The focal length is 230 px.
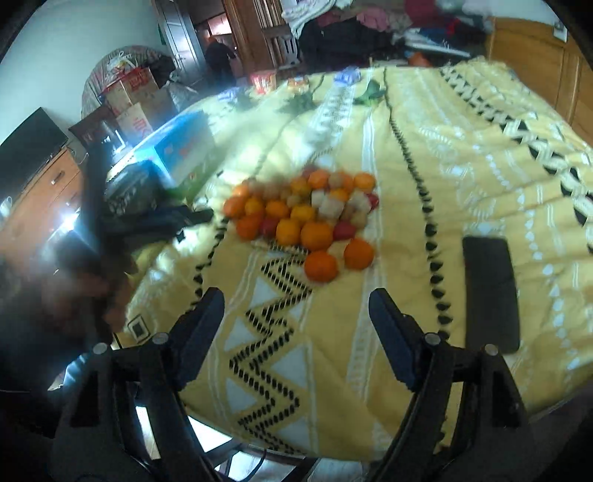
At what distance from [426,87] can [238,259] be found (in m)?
0.974

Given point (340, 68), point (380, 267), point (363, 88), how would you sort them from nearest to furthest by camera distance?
1. point (380, 267)
2. point (363, 88)
3. point (340, 68)

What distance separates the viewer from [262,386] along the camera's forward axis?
18.1 cm

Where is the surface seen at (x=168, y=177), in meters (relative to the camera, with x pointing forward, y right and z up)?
(0.389, -0.244, 0.115)

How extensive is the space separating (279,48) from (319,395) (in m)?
2.242

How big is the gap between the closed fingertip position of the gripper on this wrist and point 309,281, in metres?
0.145

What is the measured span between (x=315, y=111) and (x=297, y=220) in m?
0.504

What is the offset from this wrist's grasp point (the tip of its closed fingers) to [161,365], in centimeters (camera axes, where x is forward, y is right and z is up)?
(-7.1, -4.5, -0.7)

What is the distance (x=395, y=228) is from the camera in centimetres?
28.6

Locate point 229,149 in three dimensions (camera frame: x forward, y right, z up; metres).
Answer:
(0.565, -0.169, 0.232)

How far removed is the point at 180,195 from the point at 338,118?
1.544ft

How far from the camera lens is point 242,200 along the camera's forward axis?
0.374 m

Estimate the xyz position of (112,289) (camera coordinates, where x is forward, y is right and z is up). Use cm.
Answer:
(16.2, -17.1, -5.1)

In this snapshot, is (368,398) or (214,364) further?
(214,364)

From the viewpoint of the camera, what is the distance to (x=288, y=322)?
0.226 metres

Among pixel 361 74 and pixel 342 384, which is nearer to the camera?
pixel 342 384

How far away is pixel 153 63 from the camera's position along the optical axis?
1359 millimetres

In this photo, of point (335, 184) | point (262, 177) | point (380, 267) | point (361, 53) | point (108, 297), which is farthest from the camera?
point (361, 53)

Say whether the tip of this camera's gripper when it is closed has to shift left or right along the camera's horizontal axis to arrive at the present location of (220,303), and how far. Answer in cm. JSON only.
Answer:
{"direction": "left", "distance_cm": 3.5}

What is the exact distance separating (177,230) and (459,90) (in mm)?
989

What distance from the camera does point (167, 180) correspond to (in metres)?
0.394

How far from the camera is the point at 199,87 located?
79.82 inches

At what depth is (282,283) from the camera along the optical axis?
274mm

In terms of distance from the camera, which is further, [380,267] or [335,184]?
[335,184]

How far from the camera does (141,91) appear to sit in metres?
1.296

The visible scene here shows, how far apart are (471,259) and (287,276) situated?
0.785 ft

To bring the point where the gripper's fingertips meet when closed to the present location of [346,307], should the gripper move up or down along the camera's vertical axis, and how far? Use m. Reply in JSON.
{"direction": "down", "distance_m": 0.040}
